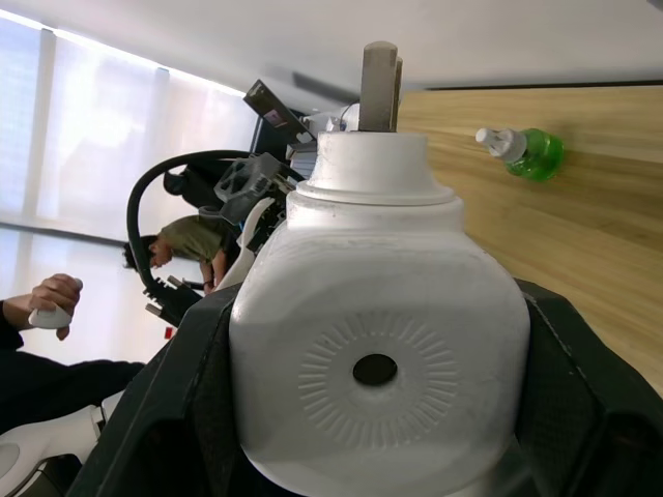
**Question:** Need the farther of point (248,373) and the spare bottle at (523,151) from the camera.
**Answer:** The spare bottle at (523,151), it's more distant.

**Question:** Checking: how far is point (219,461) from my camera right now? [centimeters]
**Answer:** 6.8 cm from the camera.

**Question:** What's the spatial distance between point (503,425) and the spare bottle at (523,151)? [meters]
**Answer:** I'd say 0.328 m.

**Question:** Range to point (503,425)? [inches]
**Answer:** I'd estimate 3.0 in.

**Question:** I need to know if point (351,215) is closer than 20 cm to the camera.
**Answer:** Yes

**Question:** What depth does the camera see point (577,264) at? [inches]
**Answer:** The camera is 13.9 in from point (577,264).

